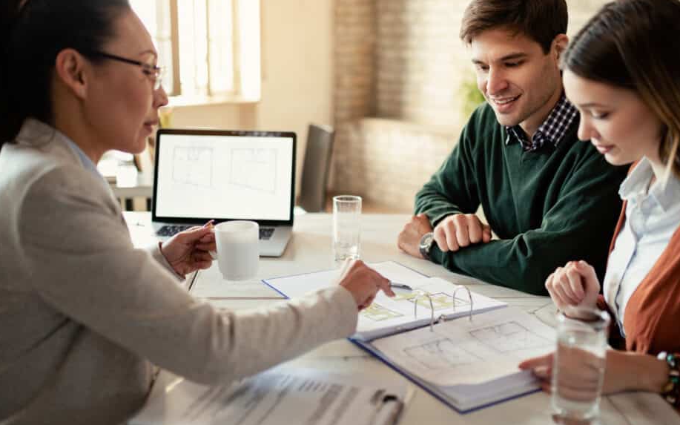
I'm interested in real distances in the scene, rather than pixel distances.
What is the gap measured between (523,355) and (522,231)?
767mm

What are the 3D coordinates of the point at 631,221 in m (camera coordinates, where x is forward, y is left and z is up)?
(1.36, -0.55, -0.02)

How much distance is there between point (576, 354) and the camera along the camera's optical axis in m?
1.01

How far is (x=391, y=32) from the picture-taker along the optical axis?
6123 mm

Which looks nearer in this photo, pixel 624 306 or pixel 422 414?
pixel 422 414

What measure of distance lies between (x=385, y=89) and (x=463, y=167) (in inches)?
168

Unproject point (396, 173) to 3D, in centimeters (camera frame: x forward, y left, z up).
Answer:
(594, -46, 31)

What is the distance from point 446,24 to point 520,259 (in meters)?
4.38

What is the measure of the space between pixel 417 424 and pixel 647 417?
332 millimetres

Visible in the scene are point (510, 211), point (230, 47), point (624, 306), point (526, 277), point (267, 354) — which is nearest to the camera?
point (267, 354)

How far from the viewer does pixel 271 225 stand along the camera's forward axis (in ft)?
6.82

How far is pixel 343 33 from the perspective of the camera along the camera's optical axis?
613cm

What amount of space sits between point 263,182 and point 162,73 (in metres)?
0.83

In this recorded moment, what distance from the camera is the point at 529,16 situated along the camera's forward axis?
5.76 feet

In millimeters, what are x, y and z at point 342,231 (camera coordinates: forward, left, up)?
(1829, -8, -46)

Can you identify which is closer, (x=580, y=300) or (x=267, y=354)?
(x=267, y=354)

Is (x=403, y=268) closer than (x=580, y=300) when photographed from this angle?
No

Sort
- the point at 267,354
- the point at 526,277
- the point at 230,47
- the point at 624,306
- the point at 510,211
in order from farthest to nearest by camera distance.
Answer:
the point at 230,47 > the point at 510,211 > the point at 526,277 > the point at 624,306 > the point at 267,354

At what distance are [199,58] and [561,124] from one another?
4.19 meters

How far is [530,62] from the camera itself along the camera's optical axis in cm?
179

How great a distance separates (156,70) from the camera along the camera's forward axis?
3.97 ft

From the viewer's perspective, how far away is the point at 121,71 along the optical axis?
3.70ft

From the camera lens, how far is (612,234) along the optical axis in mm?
1605
